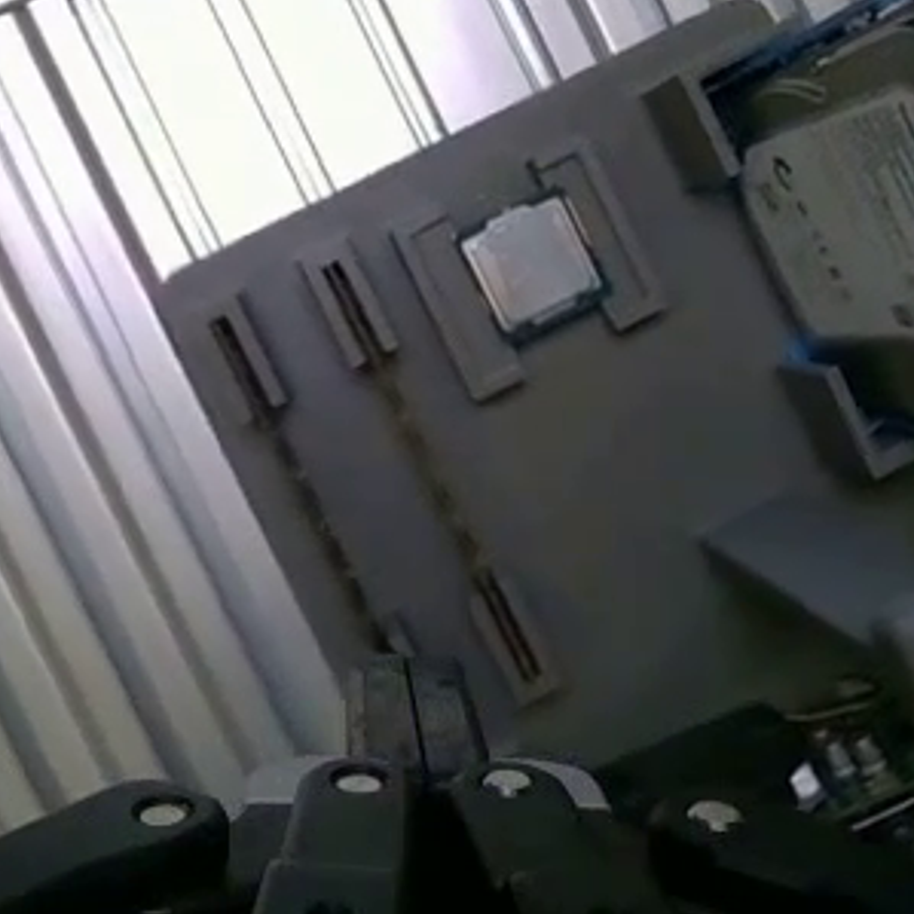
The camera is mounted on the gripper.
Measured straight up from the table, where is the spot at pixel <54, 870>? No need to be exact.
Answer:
28 cm.
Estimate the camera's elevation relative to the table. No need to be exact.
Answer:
37 cm.
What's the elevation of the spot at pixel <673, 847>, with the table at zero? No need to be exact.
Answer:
27 cm.
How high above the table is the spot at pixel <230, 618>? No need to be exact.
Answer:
0 cm.
